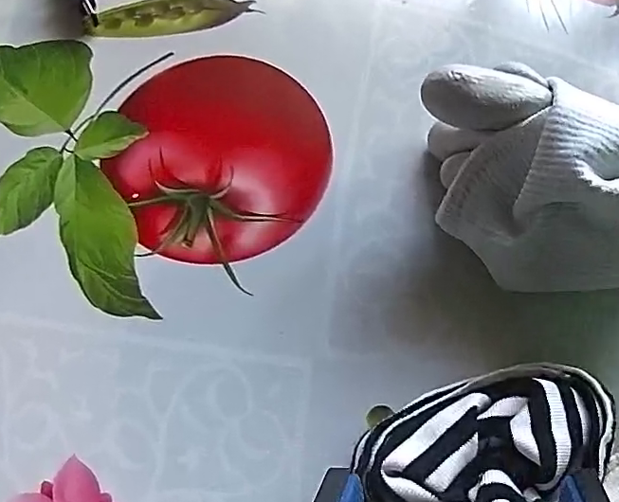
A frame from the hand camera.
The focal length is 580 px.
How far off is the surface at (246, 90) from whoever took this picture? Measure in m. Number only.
0.177

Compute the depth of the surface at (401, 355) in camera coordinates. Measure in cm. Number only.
15.8

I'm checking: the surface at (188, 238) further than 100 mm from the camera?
Yes

